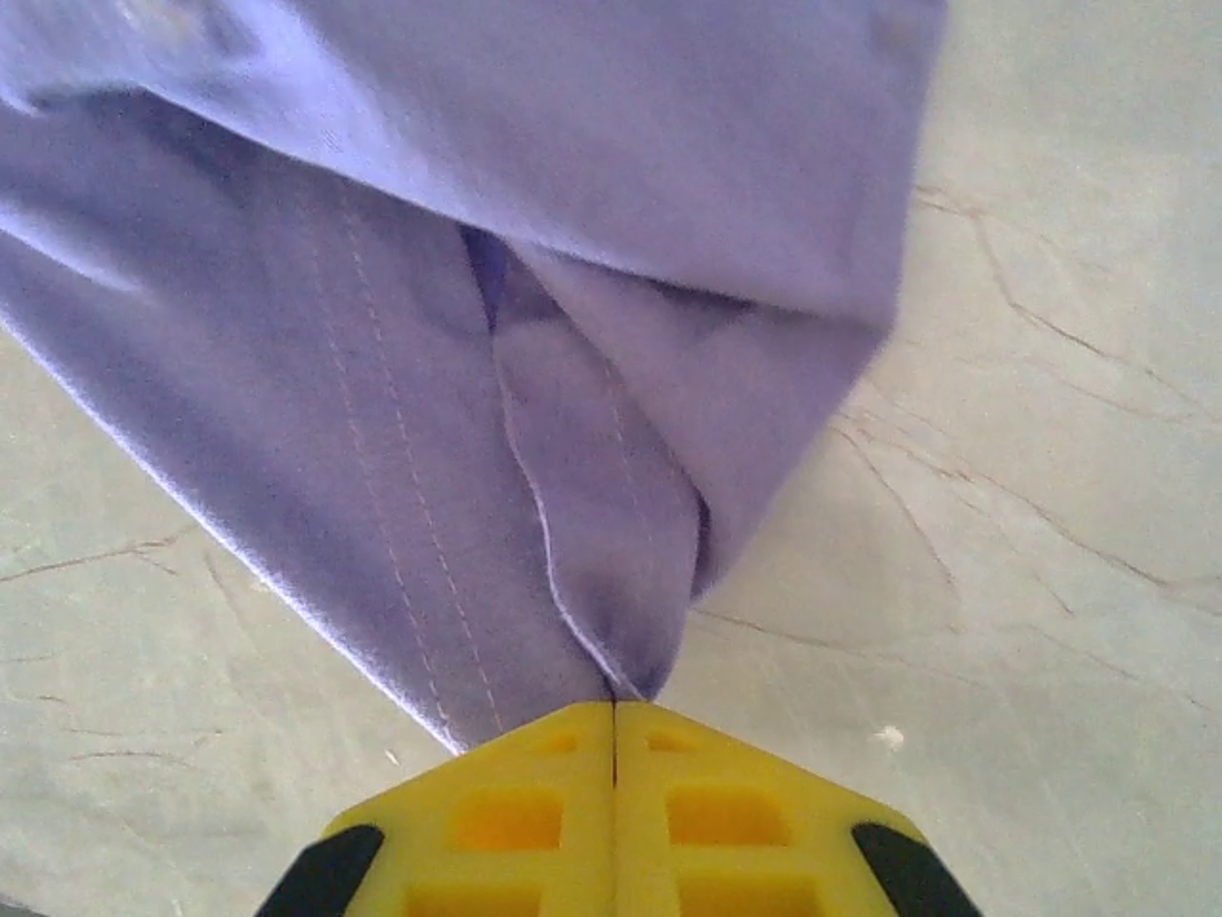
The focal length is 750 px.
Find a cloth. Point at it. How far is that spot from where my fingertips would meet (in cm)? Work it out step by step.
Where the fingertips would meet: at (614, 744), depth: about 9.3 cm
Cloth: at (478, 304), depth: about 12.2 cm
Forward = object depth - fingertip depth = 12.2 - 9.3 = 2.9 cm
Right of the fingertips: about -2.2 cm
Down from the fingertips: about -6.0 cm
Total distance = sqrt(forward^2 + right^2 + down^2) = sqrt(2.9^2 + (-2.2)^2 + (-6.0)^2) = 7.0 cm
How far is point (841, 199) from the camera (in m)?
0.109
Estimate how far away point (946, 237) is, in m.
0.109
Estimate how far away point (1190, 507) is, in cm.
10.8
